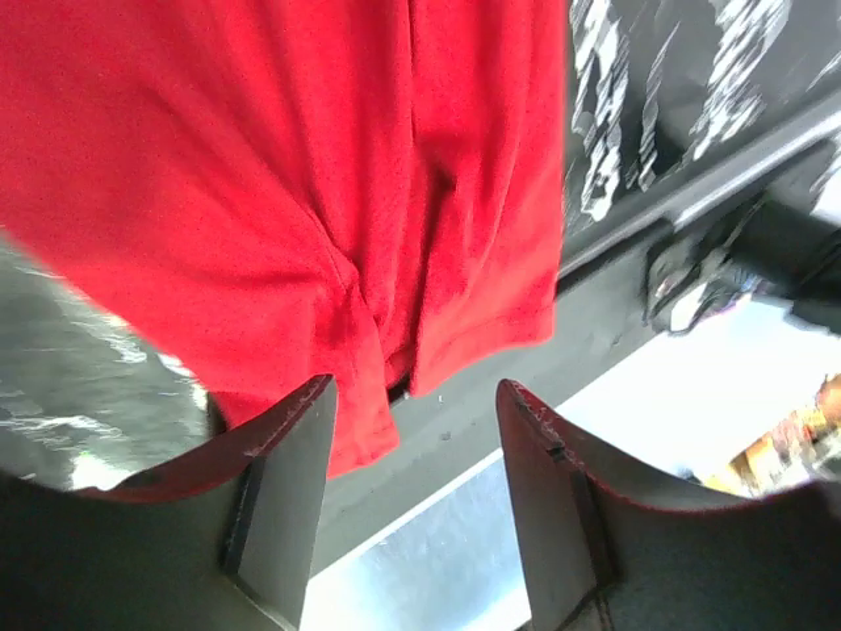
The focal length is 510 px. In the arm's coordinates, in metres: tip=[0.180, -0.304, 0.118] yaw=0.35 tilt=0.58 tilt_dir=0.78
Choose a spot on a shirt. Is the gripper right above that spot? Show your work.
Shirt: pixel (302, 197)
Spot straight below the gripper: (295, 240)
Offset right in the image ≈ 0.007 m
Offset up in the image ≈ 0.018 m
Image right, in the arm's axes = (cos(yaw), sin(yaw)) = (cos(0.35), sin(0.35)) = (0.939, 0.343)
Image up, in the arm's axes = (-sin(yaw), cos(yaw)) = (-0.343, 0.939)
Move = offset right · image right + offset up · image up = 0.007 · (0.939, 0.343) + 0.018 · (-0.343, 0.939) = (0.000, 0.019) m
Target = tip + move = (0.180, -0.304) + (0.000, 0.019) = (0.180, -0.285) m
Length of the move = √(0.000² + 0.019²) = 0.019 m
Lined up (within 0.02 m)? 0.019 < 0.02, so yes
